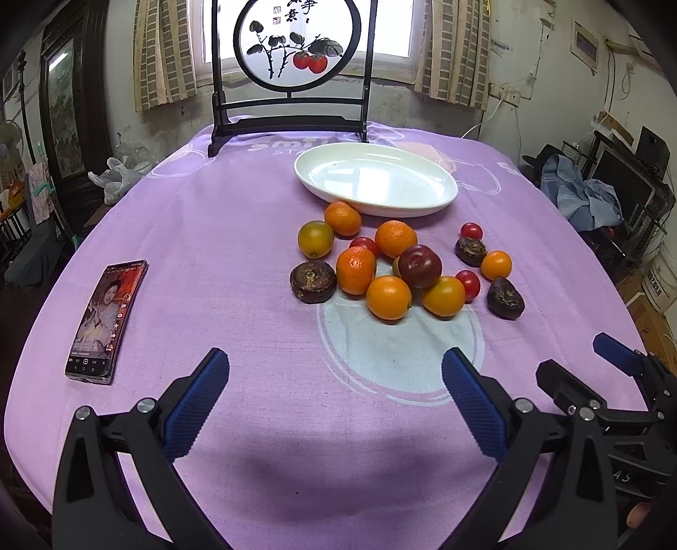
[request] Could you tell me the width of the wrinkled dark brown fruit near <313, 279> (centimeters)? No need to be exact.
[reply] 4 centimetres
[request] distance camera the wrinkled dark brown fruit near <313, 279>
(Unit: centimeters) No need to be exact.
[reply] 23 centimetres
